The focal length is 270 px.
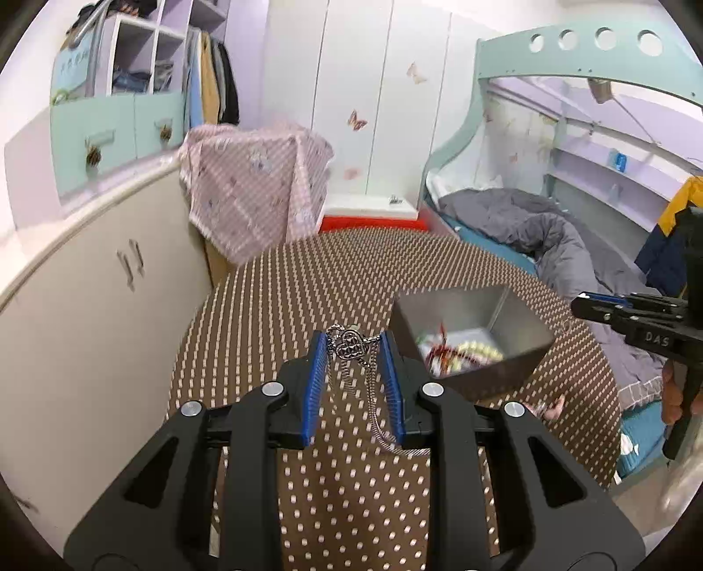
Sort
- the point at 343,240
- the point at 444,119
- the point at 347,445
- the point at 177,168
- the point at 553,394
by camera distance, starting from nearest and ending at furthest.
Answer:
the point at 347,445
the point at 553,394
the point at 343,240
the point at 177,168
the point at 444,119

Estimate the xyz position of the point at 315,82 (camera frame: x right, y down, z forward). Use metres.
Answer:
(-0.223, -1.128, 1.323)

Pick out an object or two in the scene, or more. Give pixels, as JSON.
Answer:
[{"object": "chain necklace", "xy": [352, 347]}]

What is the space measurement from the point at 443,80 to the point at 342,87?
654 millimetres

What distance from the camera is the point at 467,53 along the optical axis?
1.24 m

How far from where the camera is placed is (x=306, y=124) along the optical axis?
4.811 ft

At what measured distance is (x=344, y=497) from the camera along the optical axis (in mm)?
142

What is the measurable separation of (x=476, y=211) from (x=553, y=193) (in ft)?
3.66

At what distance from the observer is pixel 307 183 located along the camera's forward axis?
3.088 ft

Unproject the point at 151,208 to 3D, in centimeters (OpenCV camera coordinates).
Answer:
(-62.5, -19.7, 65.7)

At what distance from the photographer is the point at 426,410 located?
71 mm

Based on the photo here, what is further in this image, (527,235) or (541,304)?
(527,235)

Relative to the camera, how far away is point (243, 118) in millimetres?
1308

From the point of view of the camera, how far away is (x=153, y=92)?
62.5 centimetres

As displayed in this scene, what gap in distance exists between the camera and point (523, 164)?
1680 mm

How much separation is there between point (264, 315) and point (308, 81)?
61.72 inches

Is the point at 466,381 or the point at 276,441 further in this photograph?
the point at 466,381

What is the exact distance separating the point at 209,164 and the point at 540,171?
7.434ft
